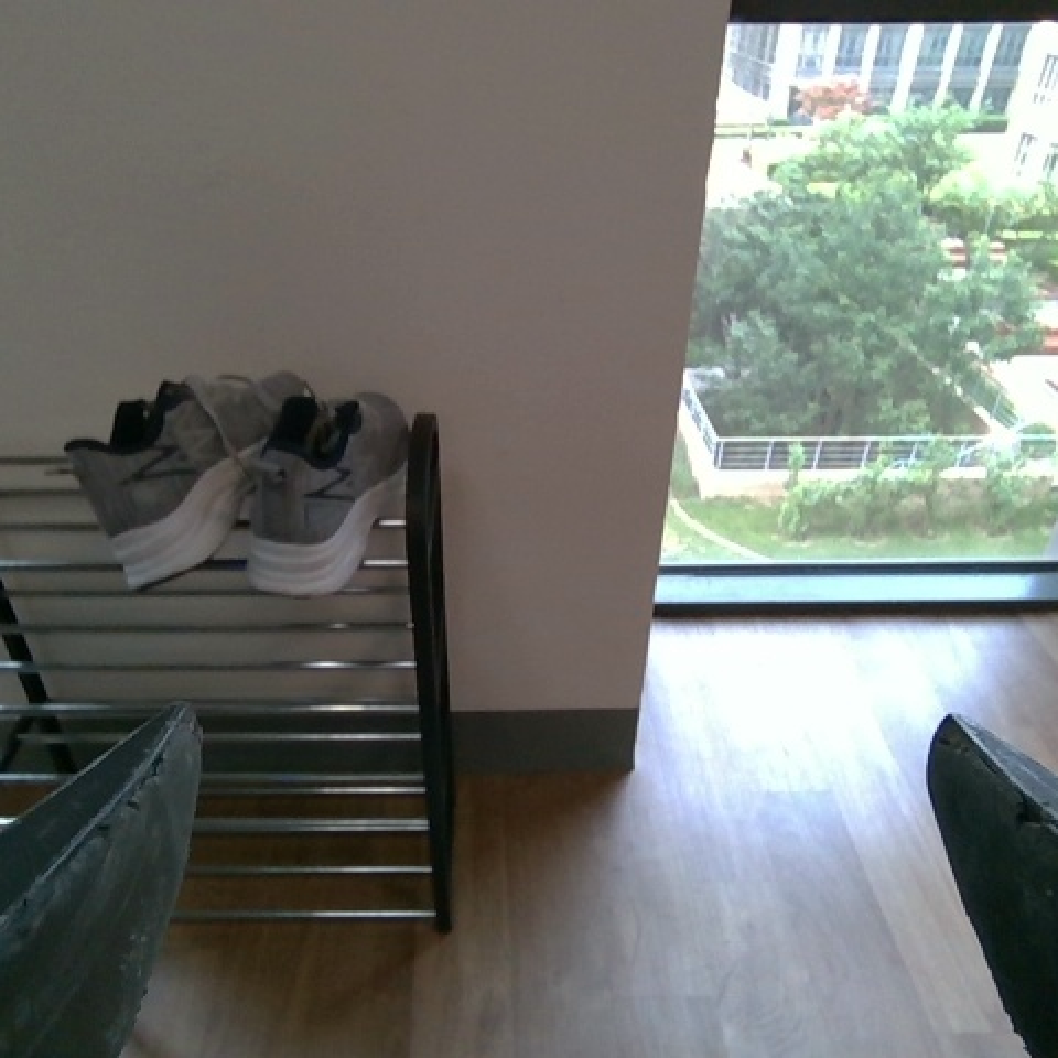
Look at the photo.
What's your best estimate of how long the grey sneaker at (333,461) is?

~5.5 inches

